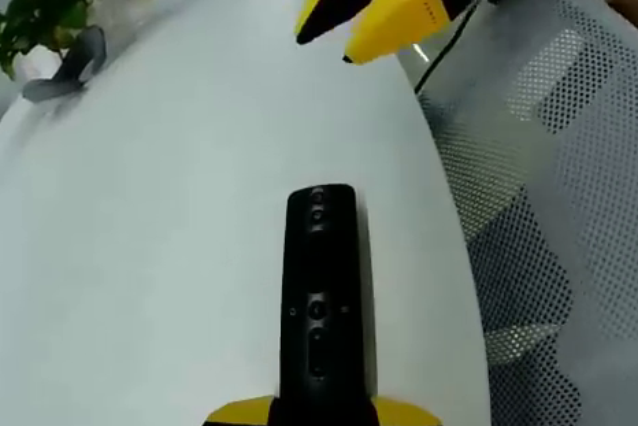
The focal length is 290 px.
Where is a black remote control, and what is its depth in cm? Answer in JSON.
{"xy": [322, 393], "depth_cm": 10.8}
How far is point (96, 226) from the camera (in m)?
0.17
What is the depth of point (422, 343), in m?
0.13
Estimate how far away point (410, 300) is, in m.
0.14
